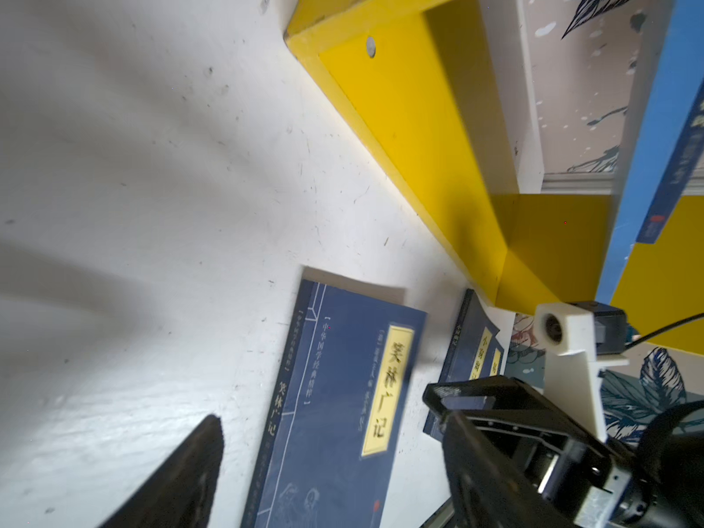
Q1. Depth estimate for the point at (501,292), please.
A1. 52.2cm

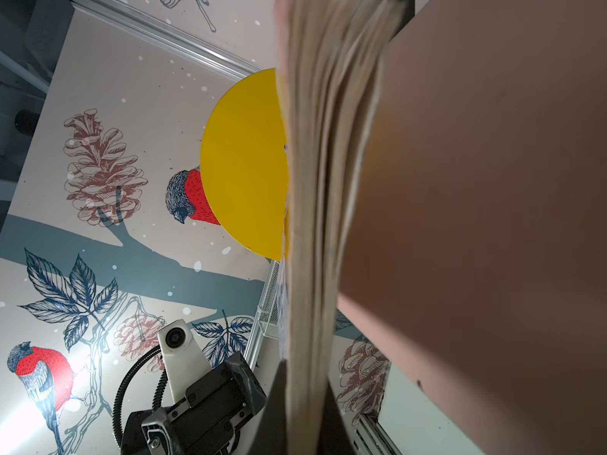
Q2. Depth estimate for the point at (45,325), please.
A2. 55.3cm

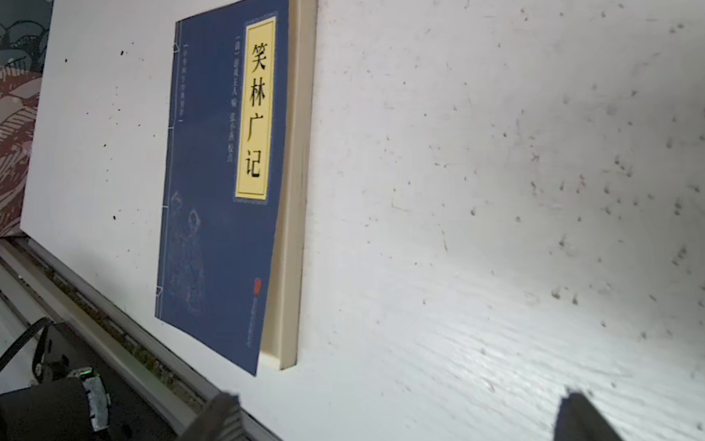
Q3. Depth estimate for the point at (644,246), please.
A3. 15.3cm

